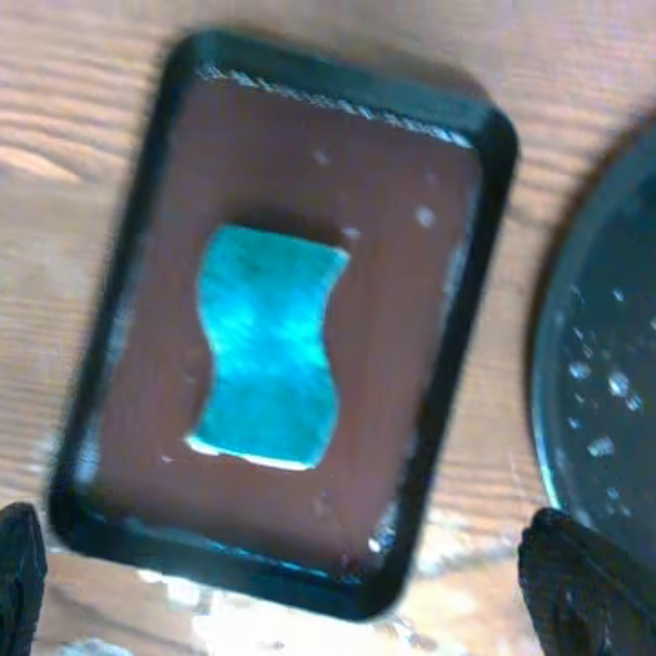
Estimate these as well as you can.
the small dark brown rectangular tray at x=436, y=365 forward distance from tips along the gripper's pointing direction - 8.5 inches
the small dark brown rectangular tray sideways distance from gripper - right: 3.4 inches
TCP approach offset of the teal sponge - 7.8 inches
